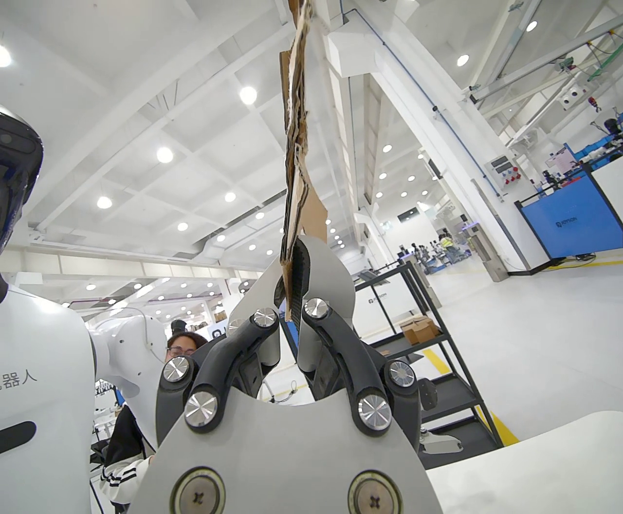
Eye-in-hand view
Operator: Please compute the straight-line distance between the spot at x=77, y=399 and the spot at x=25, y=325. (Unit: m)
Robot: 0.11
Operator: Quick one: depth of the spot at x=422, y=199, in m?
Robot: 4.76
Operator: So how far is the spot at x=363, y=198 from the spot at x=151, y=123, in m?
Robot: 3.97
